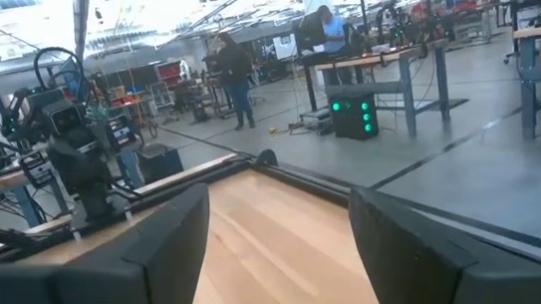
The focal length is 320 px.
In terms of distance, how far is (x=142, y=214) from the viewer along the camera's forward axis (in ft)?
2.317

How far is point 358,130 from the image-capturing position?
12.605ft

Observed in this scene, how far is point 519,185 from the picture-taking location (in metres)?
2.205

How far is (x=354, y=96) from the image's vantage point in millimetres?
3728

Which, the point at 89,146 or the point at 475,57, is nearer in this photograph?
the point at 89,146

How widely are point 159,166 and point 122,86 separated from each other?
258.6cm

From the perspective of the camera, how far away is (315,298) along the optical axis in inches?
14.11

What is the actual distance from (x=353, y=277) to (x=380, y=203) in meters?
0.322

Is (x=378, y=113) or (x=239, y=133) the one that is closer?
(x=378, y=113)

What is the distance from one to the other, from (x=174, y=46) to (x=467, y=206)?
163.77 inches

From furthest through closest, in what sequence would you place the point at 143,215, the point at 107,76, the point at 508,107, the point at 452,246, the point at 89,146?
the point at 107,76, the point at 508,107, the point at 143,215, the point at 89,146, the point at 452,246

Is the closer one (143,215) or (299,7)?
(143,215)

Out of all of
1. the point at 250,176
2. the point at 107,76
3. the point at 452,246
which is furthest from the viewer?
the point at 107,76

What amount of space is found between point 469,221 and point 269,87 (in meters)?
3.633

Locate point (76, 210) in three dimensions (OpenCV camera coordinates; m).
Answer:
(-0.440, 0.133, 0.710)

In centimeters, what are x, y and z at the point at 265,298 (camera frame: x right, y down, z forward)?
(-0.6, 16.9, 37.4)

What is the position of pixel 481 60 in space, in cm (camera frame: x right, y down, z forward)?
(297.4, -129.4, 467.6)

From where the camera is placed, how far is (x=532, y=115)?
2.961m

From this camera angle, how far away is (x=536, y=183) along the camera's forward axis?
218.0 centimetres

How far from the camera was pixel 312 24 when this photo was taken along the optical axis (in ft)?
13.436

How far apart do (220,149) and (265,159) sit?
3708 mm

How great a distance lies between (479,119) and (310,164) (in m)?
1.936

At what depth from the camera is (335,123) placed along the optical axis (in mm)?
4053
